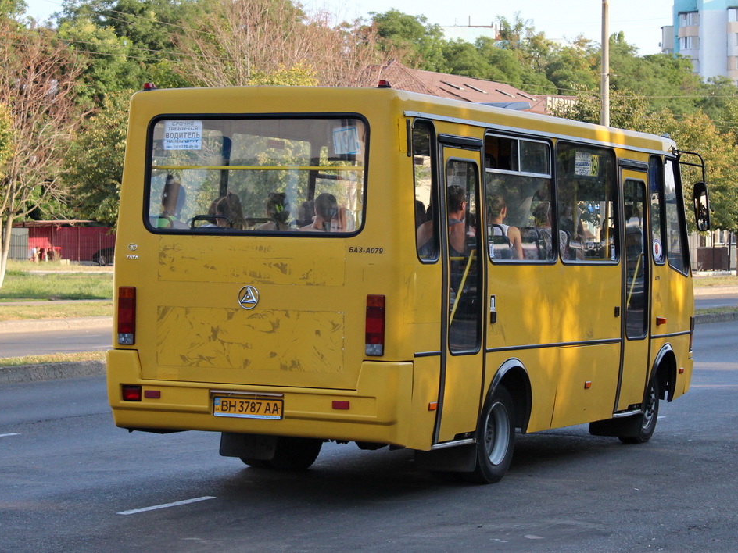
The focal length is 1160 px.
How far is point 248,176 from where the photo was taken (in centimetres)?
783

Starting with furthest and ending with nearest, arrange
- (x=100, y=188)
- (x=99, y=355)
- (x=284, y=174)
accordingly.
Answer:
(x=100, y=188) → (x=99, y=355) → (x=284, y=174)

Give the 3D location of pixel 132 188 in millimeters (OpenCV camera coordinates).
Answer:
(-1631, -607, 8047)

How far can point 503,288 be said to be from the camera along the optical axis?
8.48 metres

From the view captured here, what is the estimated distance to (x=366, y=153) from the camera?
7.51m

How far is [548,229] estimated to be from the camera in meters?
9.24

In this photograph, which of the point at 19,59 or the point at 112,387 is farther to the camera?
the point at 19,59

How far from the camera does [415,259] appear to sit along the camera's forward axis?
7451mm

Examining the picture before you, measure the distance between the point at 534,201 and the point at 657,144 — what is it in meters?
2.70

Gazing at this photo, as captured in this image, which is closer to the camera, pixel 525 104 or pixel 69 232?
pixel 525 104

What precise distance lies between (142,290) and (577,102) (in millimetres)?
34987

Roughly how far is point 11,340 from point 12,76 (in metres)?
16.2

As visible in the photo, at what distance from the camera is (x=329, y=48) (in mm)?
41765

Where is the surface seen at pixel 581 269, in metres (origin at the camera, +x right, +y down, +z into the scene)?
(1.76, -0.06, 9.62)

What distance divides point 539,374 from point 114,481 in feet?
10.7

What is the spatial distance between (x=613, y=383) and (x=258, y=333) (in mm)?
3888

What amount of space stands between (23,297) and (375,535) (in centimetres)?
2536

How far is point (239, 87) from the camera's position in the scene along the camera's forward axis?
793 cm

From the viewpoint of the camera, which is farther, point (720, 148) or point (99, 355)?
point (720, 148)

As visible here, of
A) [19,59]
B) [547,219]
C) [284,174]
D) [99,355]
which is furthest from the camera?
[19,59]

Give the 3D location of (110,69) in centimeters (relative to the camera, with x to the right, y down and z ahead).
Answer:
(-1422, -1142, 6420)

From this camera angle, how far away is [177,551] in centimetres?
631

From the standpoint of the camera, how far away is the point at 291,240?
7568mm
